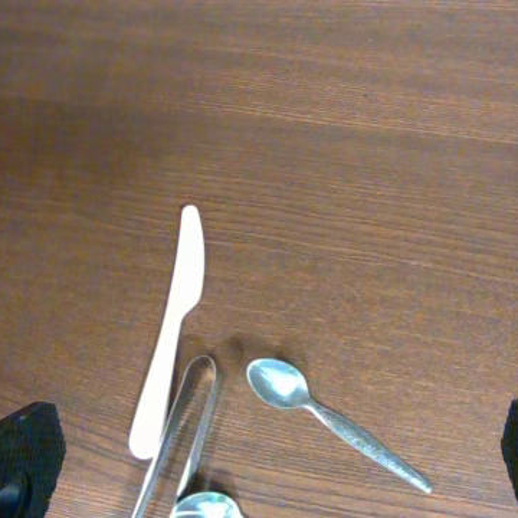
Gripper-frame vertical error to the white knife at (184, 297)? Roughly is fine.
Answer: 10 cm down
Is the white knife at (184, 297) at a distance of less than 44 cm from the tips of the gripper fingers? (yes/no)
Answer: Yes
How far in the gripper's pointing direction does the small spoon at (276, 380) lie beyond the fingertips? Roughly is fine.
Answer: ~17 cm
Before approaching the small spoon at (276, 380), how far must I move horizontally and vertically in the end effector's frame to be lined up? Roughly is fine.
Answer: 1 cm to the left and 13 cm down
